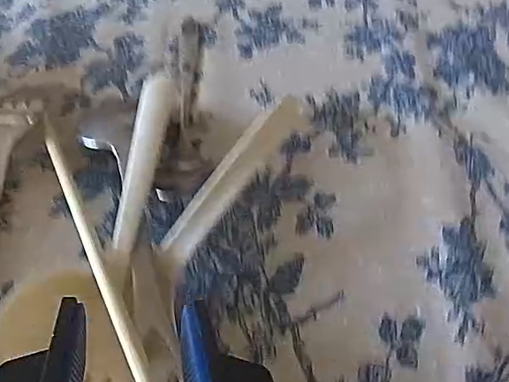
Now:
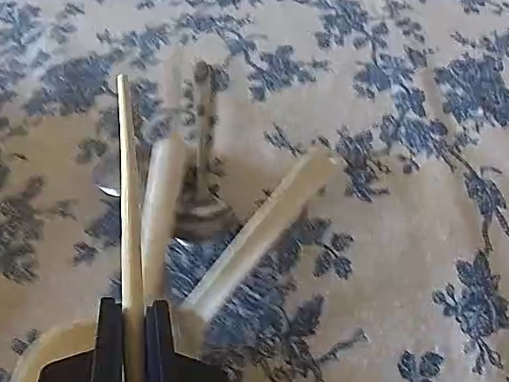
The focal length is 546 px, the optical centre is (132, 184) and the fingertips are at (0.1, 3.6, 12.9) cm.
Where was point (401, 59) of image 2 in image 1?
[392, 23]
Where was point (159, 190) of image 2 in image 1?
[141, 144]
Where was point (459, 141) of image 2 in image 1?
[449, 106]
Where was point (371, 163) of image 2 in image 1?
[358, 123]
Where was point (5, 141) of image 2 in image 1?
out of view
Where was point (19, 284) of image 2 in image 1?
out of view
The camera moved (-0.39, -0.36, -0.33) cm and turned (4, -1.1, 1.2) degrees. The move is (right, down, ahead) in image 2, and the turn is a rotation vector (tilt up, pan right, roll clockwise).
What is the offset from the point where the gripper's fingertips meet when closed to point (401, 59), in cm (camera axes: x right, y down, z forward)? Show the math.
In image 1: (392, 23)
Lens distortion: too large to triangulate
Depth: about 27.8 cm
Right of the camera: about 15.3 cm
Down from the camera: about -7.1 cm
Offset = (right, down, depth) - fingertips = (15.3, -7.1, 27.8) - (0.1, 3.6, 12.9) = (15.2, -10.7, 14.9) cm
Between the fingers? no
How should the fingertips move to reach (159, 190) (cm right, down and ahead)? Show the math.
In image 1: (141, 144)
Lens distortion: small
Without the rotation = (141, 144) rotated by (-4, 1.1, -1.2) degrees = (151, 182)
Shift in x = 151 - 159 = -8 px, too small to triangulate
Depth: about 21.2 cm
Right of the camera = (x - centre x) * depth / focal length = (159 - 132) * 21.2 / 546 = 1.0 cm
Down from the camera = (y - centre y) * depth / focal length = (190 - 184) * 21.2 / 546 = 0.2 cm
Offset = (right, down, depth) - fingertips = (1.0, 0.2, 21.2) - (0.1, 3.6, 12.9) = (0.9, -3.4, 8.3) cm
Between the fingers? no
